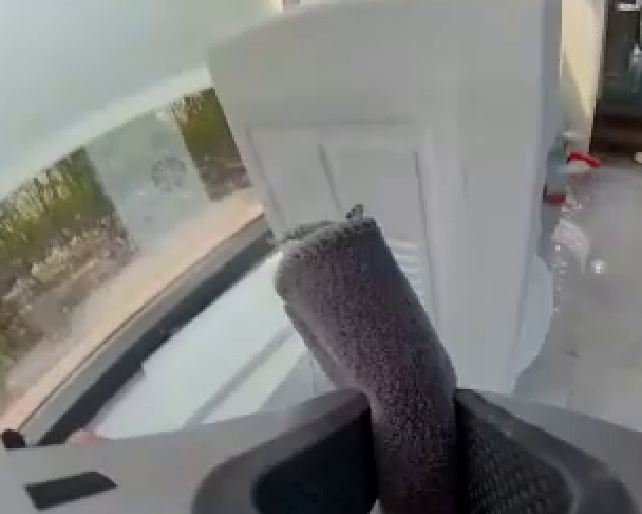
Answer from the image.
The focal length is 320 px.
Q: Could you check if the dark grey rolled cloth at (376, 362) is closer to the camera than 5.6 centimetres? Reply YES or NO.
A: NO
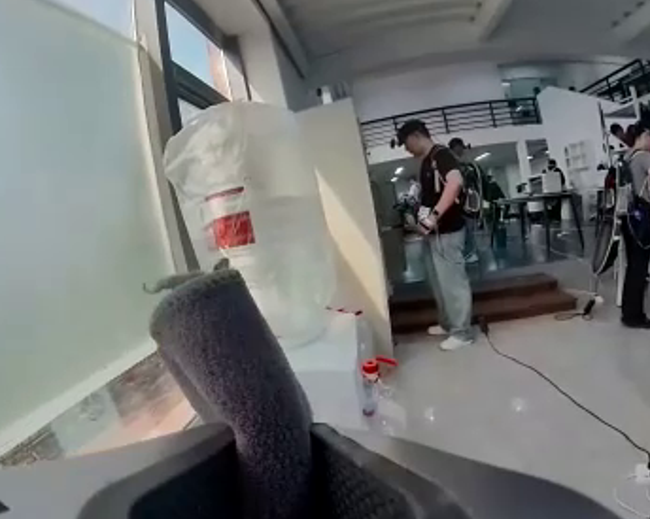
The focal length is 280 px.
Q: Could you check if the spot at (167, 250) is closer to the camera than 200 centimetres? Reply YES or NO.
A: YES
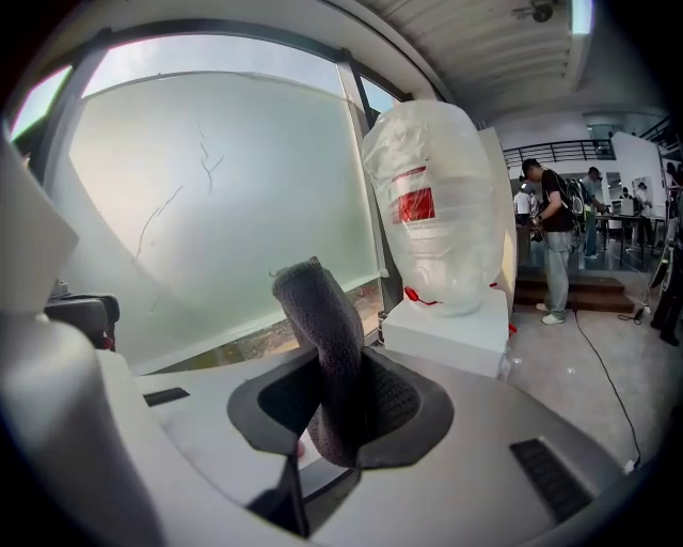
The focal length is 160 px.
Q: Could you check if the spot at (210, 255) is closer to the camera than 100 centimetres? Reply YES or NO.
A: YES
